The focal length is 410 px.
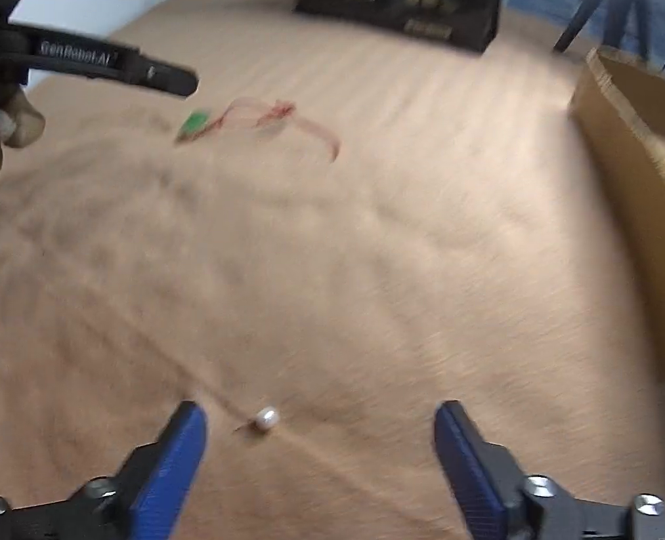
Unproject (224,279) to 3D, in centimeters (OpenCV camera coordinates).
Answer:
(-5.3, 0.4, 19.4)

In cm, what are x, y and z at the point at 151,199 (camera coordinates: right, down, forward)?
(-11.2, -4.6, 23.1)

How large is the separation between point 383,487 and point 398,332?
0.07 metres

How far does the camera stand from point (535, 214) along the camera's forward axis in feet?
0.70

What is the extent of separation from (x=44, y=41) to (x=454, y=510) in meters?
0.25

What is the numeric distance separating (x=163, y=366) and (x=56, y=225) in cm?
14.4

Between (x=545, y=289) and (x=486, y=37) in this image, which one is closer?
(x=545, y=289)

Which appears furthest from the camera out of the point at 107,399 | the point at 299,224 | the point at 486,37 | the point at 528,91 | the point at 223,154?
the point at 486,37

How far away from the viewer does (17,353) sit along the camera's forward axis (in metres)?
0.17

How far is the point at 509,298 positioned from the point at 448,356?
4.5 cm

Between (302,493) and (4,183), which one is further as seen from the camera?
(4,183)

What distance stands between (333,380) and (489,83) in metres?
0.28

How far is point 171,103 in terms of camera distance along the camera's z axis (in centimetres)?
29.6

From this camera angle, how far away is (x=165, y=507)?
0.07 metres

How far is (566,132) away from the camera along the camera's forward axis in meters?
0.26

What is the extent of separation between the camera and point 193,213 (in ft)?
0.73

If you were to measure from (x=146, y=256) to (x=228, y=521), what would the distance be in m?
0.14

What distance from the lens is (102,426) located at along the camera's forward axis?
153 mm

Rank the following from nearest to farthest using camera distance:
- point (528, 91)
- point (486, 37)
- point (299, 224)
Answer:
1. point (299, 224)
2. point (528, 91)
3. point (486, 37)

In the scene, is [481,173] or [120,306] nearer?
[120,306]

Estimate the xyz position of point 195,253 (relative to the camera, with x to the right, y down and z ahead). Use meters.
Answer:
(-0.072, -0.009, 0.205)

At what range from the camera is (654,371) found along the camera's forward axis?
15.4cm

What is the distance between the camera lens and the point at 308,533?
12.8 centimetres
